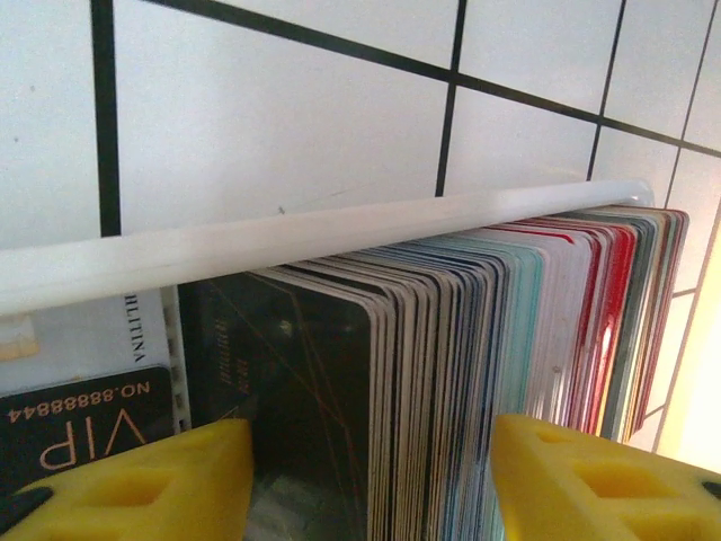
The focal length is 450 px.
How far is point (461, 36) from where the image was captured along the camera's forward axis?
14.2cm

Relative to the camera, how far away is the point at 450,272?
8.4 centimetres

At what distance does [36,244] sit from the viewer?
0.09 metres

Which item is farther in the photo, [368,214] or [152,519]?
[368,214]

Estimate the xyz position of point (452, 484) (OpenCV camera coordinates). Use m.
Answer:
(0.019, 0.044, 0.092)

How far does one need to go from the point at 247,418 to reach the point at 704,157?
33.4 centimetres

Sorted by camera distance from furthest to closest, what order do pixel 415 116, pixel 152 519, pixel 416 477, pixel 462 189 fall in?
pixel 462 189 > pixel 415 116 > pixel 416 477 > pixel 152 519

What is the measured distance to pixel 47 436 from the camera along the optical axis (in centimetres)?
8.9

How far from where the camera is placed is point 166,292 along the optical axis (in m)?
0.10

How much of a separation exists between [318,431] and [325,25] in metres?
0.10

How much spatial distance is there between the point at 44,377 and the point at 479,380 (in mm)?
89

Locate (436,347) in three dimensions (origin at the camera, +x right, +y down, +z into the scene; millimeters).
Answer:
(14, 13, 80)

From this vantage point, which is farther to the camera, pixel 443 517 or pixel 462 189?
pixel 462 189

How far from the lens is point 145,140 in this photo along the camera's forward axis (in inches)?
3.78

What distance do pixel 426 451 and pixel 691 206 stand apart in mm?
308

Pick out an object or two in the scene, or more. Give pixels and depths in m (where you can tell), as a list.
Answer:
- credit cards (451,372): 0.085 m
- white tray (282,242)

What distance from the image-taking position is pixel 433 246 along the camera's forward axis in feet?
0.35

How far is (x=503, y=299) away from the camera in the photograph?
3.60 inches
